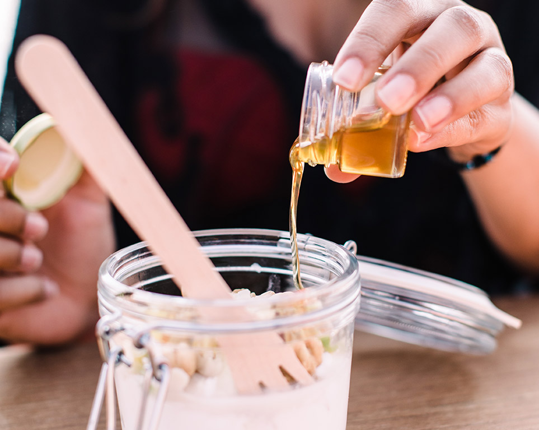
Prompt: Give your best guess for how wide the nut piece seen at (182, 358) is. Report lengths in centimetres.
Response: Maybe 1.1 centimetres.

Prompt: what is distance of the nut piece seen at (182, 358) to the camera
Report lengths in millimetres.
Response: Around 233 millimetres.

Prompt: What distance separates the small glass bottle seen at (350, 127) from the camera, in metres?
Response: 0.264 metres or so.

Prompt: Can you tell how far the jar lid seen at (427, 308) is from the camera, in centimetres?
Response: 33.3 centimetres or so.

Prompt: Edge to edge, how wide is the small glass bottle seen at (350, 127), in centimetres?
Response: I'd say 4.1 centimetres.

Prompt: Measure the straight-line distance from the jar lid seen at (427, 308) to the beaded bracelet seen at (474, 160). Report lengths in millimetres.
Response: It comes to 128 millimetres.

